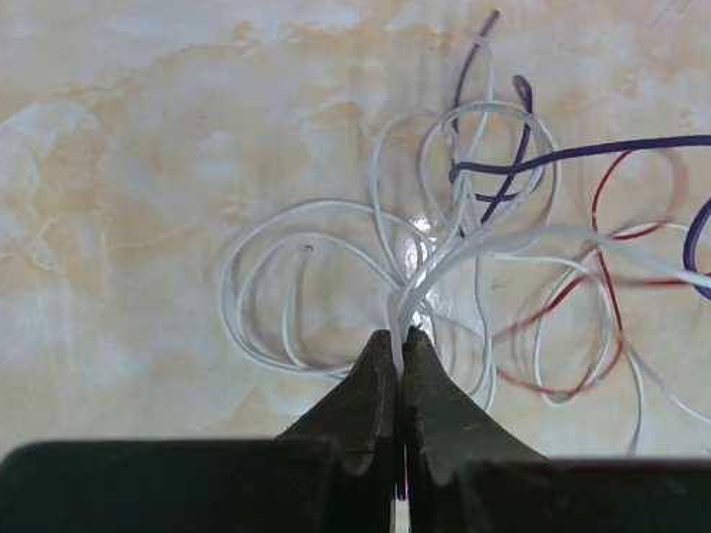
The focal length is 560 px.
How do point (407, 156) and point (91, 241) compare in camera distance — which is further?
point (407, 156)

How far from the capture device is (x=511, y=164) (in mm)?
190

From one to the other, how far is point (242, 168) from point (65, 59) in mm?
53

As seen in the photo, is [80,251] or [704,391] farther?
[704,391]

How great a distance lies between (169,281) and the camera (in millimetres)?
166

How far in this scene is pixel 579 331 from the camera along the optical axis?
20.4cm

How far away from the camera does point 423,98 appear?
18.0 cm

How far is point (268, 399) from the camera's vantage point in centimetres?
17.6

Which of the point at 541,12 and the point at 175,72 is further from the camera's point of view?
the point at 541,12

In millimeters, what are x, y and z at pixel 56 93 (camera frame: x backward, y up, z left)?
(-154, 46, 79)

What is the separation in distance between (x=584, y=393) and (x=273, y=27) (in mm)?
168

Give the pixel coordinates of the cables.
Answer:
[506, 274]

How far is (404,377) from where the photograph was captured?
0.360ft

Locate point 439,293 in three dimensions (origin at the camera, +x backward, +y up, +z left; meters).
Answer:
(-0.187, -0.009, -0.028)

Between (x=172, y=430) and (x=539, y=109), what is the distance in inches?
6.25

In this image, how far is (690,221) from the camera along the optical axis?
0.21 meters

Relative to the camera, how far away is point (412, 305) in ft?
0.60

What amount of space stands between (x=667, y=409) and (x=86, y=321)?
215mm
